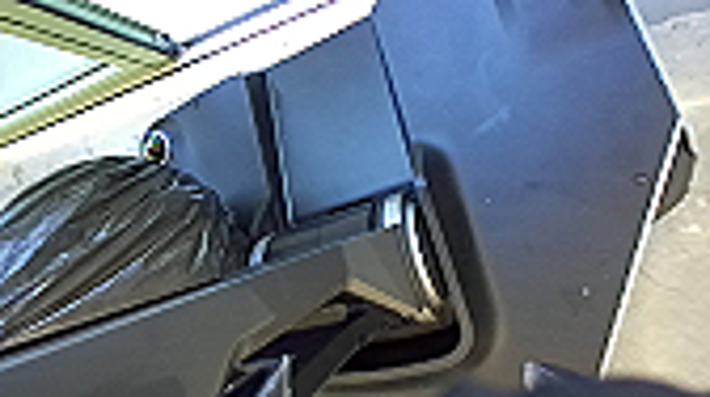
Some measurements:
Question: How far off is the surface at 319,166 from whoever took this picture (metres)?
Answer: 0.506

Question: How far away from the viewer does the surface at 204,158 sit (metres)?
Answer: 0.548

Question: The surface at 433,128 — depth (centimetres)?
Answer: 41.0

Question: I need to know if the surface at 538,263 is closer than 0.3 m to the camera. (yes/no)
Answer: No

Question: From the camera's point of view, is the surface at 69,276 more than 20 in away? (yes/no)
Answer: No

